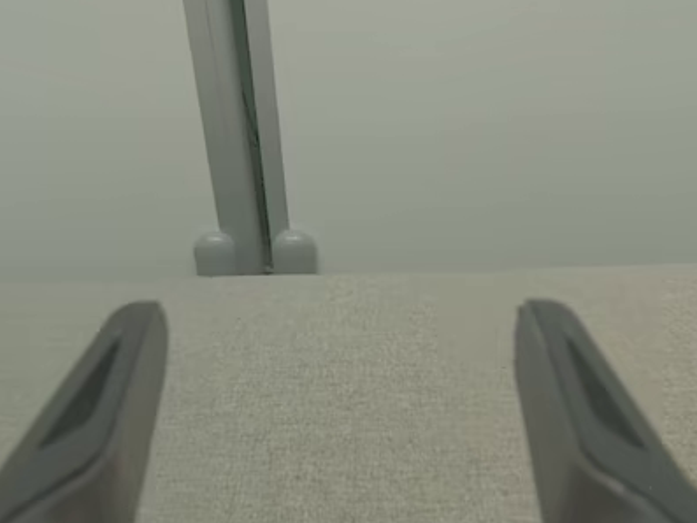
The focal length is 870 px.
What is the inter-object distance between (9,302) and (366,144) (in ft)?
1.248

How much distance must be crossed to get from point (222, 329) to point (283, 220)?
399mm

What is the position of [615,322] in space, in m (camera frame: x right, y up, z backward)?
(0.117, -0.027, -0.387)

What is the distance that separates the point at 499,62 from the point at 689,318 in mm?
367

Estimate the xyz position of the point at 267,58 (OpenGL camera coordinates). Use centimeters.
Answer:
(-6.9, 16.8, -71.5)

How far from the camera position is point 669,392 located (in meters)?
0.332

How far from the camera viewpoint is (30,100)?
0.742m

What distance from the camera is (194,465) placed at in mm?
302

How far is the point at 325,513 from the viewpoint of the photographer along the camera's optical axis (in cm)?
27.8

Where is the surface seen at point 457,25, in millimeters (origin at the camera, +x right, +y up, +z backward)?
(85, 188, -691)

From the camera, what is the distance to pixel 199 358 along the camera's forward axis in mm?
370

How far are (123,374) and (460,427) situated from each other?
0.238 m

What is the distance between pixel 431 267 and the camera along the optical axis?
0.795 meters

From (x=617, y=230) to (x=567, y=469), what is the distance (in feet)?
2.355

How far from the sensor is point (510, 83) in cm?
71.1

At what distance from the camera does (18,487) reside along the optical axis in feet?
0.250

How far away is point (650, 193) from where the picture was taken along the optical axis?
0.750 metres

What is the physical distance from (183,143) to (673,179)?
42.2 centimetres
